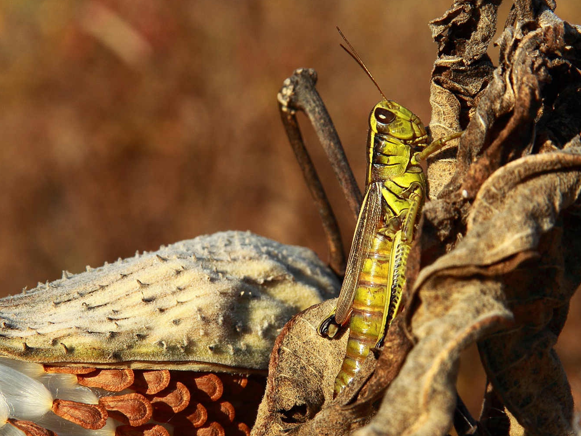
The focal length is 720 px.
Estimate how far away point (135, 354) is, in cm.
9.1
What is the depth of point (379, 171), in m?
0.103
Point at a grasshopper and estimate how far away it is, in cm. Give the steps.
Location: (379, 226)
Edges: (340, 30), (340, 391)
Size in the image = 391 − 30 = 361 px
True size ≈ 5.0 cm
Distance from the camera = focal length × true size / size in the image = 720 × 5.0 / 361 = 10.0 cm
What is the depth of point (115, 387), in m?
0.091
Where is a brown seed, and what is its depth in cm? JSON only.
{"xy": [108, 379], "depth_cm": 9.1}
